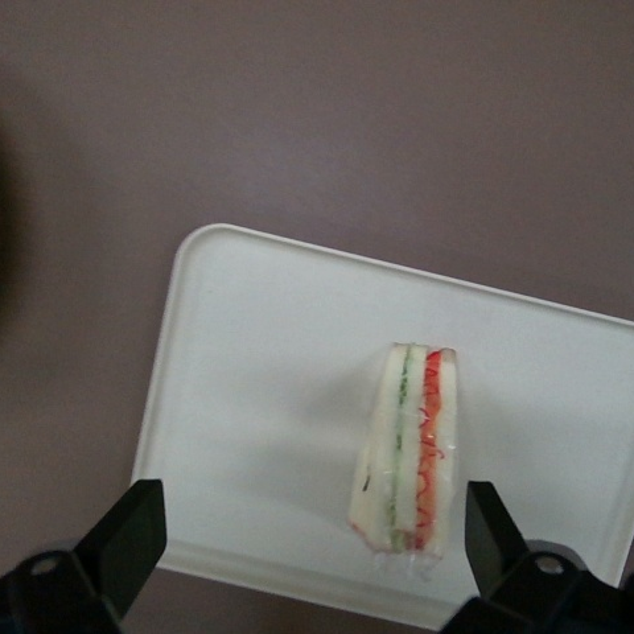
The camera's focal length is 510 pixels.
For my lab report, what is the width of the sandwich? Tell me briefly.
6.6 cm, roughly.

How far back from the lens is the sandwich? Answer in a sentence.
It's about 33.2 cm away.

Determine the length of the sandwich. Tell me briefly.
14.2 cm.

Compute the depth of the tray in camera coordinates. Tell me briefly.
38.2 cm.

